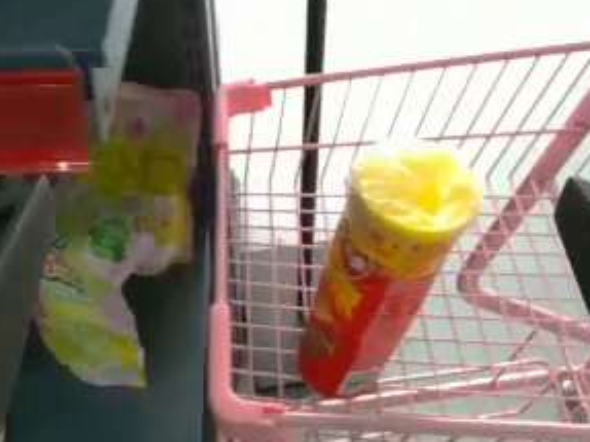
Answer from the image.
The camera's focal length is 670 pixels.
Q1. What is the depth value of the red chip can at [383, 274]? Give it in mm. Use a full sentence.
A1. The red chip can at [383, 274] sits 391 mm from the camera.

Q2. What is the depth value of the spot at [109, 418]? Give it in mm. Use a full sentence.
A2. The spot at [109, 418] sits 582 mm from the camera.

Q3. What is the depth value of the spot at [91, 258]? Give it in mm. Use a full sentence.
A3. The spot at [91, 258] sits 495 mm from the camera.

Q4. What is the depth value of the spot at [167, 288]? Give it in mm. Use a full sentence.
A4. The spot at [167, 288] sits 666 mm from the camera.

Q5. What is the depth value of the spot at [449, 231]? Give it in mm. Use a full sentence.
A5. The spot at [449, 231] sits 362 mm from the camera.

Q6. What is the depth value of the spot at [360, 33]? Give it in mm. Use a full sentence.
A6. The spot at [360, 33] sits 2026 mm from the camera.

